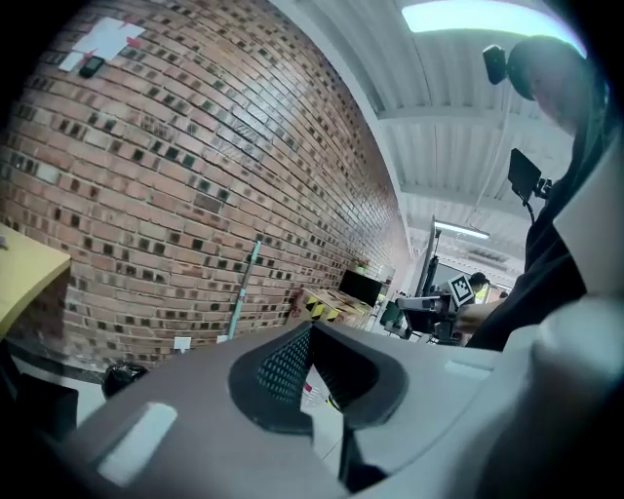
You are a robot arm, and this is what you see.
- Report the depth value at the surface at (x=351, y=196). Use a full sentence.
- The z-distance from the camera to the surface at (x=351, y=196) is 1.25 metres.
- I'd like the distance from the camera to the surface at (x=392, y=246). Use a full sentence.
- The distance from the camera to the surface at (x=392, y=246) is 2.80 metres.
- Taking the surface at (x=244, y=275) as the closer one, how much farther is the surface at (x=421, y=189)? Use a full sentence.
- The surface at (x=421, y=189) is more remote from the camera than the surface at (x=244, y=275) by 1.53 metres.
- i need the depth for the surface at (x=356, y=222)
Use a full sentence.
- The distance from the camera to the surface at (x=356, y=222) is 1.44 metres.
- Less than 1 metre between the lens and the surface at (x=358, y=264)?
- no
